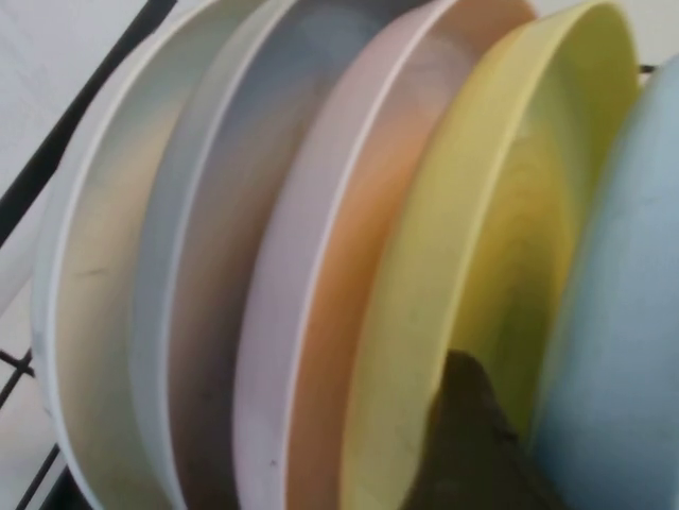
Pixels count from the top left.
pixel (467, 419) range from camera (inches) = 3.4
